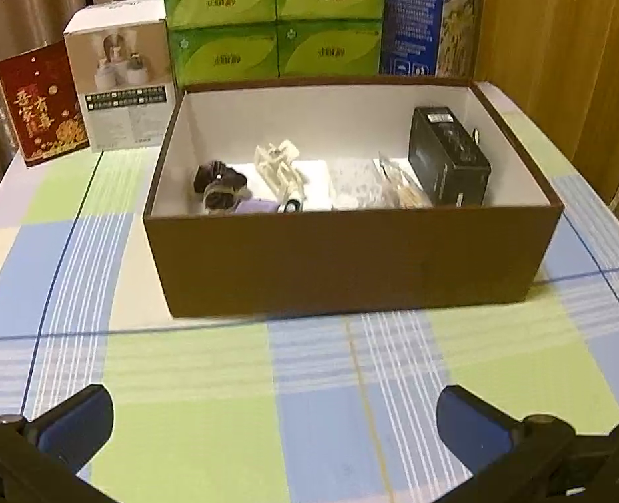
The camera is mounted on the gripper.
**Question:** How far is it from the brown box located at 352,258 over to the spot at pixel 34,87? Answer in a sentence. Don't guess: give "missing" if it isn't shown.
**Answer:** The brown box located at 352,258 and the spot at pixel 34,87 are 18.4 inches apart.

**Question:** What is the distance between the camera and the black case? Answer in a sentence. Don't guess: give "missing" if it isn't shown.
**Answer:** Along the camera's viewing axis, the black case is 19.3 inches out.

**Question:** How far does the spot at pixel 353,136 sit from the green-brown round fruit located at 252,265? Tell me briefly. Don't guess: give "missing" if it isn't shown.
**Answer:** missing

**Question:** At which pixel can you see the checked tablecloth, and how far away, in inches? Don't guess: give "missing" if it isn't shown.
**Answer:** 219,446, 13.7 inches

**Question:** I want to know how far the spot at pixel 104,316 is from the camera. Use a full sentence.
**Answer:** The camera's distance to the spot at pixel 104,316 comes out to 17.2 inches.

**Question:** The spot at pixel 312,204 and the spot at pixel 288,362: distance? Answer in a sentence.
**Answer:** The distance separating the spot at pixel 312,204 and the spot at pixel 288,362 is roughly 8.1 inches.

